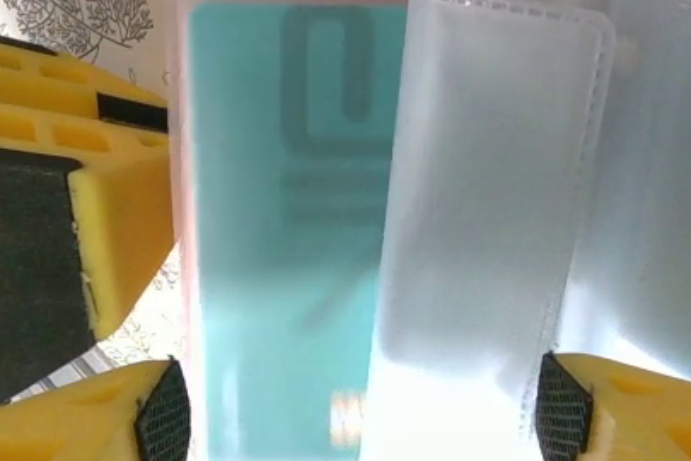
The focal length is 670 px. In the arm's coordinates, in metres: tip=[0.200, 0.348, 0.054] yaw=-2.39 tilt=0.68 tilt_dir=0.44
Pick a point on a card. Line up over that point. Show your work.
Card: pixel (275, 238)
Going straight down, the gripper lands at: (412, 347)
Gap right in the picture ≈ -0.024 m
Gap up in the picture ≈ 0.014 m
Picture right, in the arm's axes = (cos(yaw), sin(yaw)) = (cos(-2.39), sin(-2.39)) = (-0.731, -0.683)
Picture up, in the arm's axes = (-sin(yaw), cos(yaw)) = (0.683, -0.731)
Move = gap right × picture right + gap up × picture up = -0.024 × (-0.731, -0.683) + 0.014 × (0.683, -0.731) = (0.027, 0.006) m
New position = tip + move = (0.200, 0.348) + (0.027, 0.006) = (0.227, 0.354) m
Distance to move = √(0.027² + 0.006²) = 0.028 m
Lined up before moving (within 0.02 m)? 0.028 ≥ 0.02, so no
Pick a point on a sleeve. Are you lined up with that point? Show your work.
Sleeve: pixel (478, 202)
Going straight down, the gripper lands at: (412, 347)
Gap right in the picture ≈ 0.009 m
Gap up in the picture ≈ 0.024 m
Picture right, in the arm's axes = (cos(yaw), sin(yaw)) = (cos(-2.39), sin(-2.39)) = (-0.731, -0.683)
Picture up, in the arm's axes = (-sin(yaw), cos(yaw)) = (0.683, -0.731)
Move = gap right × picture right + gap up × picture up = 0.009 × (-0.731, -0.683) + 0.024 × (0.683, -0.731) = (0.010, -0.024) m
New position = tip + move = (0.200, 0.348) + (0.010, -0.024) = (0.210, 0.324) m
Distance to move = √(0.010² + (-0.024)²) = 0.026 m
Lined up (within 0.02 m)? 0.026 ≥ 0.02, so no
